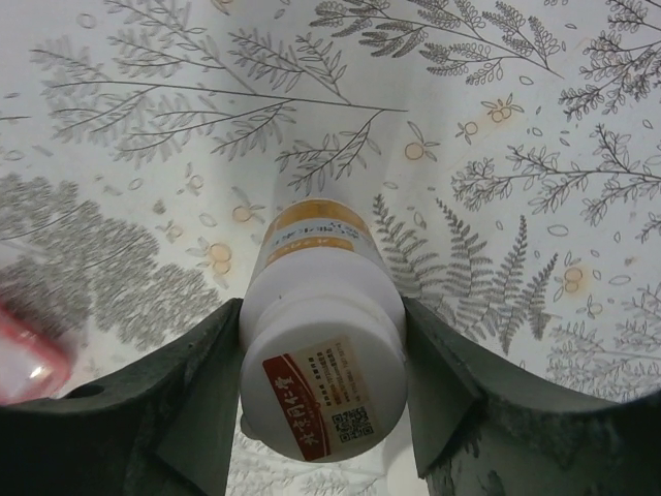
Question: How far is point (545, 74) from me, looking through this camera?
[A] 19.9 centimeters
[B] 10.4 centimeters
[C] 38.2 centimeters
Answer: [A] 19.9 centimeters

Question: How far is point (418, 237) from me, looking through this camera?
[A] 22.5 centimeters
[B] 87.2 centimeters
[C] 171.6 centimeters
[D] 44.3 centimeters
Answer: [A] 22.5 centimeters

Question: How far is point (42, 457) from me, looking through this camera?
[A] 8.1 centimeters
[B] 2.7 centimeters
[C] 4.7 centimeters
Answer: [C] 4.7 centimeters

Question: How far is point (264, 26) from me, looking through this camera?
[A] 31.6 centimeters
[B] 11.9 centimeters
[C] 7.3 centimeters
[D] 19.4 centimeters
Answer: [D] 19.4 centimeters

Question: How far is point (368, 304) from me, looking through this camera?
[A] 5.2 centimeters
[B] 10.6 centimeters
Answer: [B] 10.6 centimeters

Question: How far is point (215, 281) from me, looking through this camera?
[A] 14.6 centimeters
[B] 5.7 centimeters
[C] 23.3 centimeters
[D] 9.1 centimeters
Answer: [C] 23.3 centimeters

